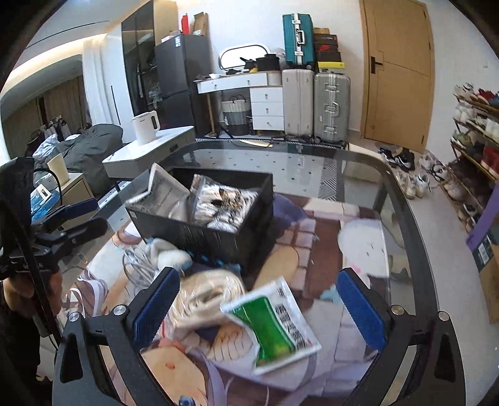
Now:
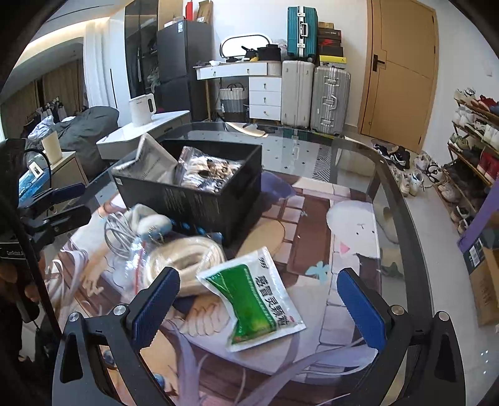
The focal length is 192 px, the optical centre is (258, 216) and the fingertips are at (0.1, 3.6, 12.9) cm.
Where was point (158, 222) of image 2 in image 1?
[179, 259]
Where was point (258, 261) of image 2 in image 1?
[276, 291]
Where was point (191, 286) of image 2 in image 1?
[215, 318]
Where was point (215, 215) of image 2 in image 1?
[233, 249]
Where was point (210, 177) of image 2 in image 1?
[223, 206]
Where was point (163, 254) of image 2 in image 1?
[186, 288]
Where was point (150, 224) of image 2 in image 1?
[170, 261]
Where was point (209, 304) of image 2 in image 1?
[232, 332]
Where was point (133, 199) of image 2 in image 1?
[149, 230]
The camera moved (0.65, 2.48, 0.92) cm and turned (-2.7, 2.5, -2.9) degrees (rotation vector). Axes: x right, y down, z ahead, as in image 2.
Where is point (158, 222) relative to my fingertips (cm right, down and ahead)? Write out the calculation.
Same point in image 1: (179, 259)
Lens distortion: too large to triangulate
Estimated depth ≈ 16.5 cm
Right of the camera ≈ -9.5 cm
Down from the camera ≈ 0.5 cm
Offset = (right, down, depth) − fingertips = (-9.5, 0.5, 16.5) − (0.1, 3.6, 12.9) = (-9.6, -3.1, 3.6) cm
Between the fingers? no
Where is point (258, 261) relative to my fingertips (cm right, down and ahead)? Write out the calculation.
Same point in image 1: (276, 291)
Lens distortion: too large to triangulate
Estimated depth ≈ 17.3 cm
Right of the camera = (x − centre x) × depth / focal length = (258 − 258) × 17.3 / 192 = 0.0 cm
Down from the camera = (y − centre y) × depth / focal length = (261 − 216) × 17.3 / 192 = 4.1 cm
Offset = (right, down, depth) − fingertips = (0.0, 4.1, 17.3) − (0.1, 3.6, 12.9) = (-0.1, 0.5, 4.4) cm
Between the fingers? no
